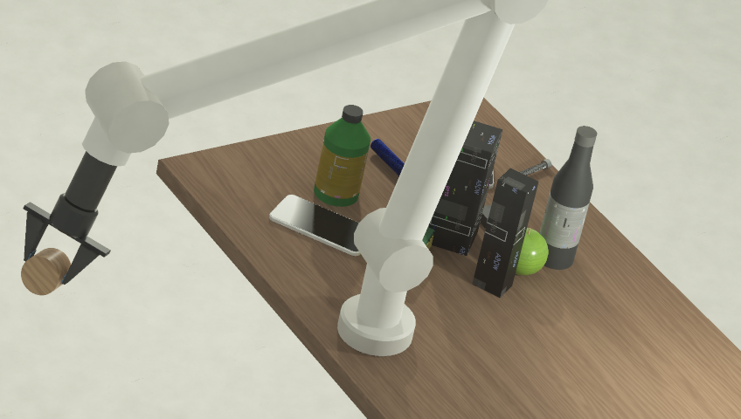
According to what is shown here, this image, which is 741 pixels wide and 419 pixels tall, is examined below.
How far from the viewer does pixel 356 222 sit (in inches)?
174.44

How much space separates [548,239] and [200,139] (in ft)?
5.912

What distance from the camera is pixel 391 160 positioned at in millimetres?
4554

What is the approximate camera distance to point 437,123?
401.3cm

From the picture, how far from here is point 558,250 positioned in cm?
441.6

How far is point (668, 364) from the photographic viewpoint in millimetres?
4297

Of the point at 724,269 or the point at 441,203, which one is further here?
the point at 724,269

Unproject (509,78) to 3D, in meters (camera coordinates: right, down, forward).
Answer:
(0.303, -0.286, 6.488)

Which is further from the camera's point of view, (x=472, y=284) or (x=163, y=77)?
(x=472, y=284)

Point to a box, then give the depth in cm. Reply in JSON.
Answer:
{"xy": [466, 190], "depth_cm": 436.1}

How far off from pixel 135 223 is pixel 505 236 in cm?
166.3

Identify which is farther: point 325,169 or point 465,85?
point 325,169

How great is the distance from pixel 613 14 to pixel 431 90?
0.603 metres

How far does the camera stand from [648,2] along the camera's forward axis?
269.75 inches

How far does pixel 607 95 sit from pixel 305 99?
68.9cm

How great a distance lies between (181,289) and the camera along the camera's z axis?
568.5 centimetres

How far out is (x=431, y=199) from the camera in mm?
4073

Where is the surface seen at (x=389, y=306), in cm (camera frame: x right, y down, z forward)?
(2.6, 13.6, 416.8)
